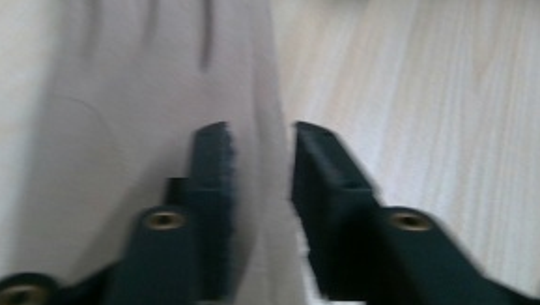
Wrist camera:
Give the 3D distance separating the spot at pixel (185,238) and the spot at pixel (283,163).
About 4 inches, straight-line.

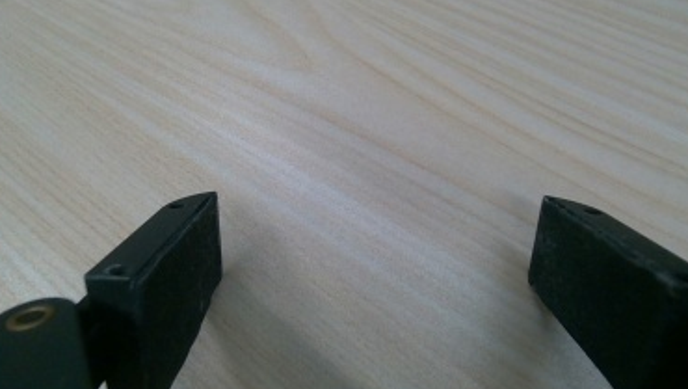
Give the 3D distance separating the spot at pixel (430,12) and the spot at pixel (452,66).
About 1 inch, straight-line.

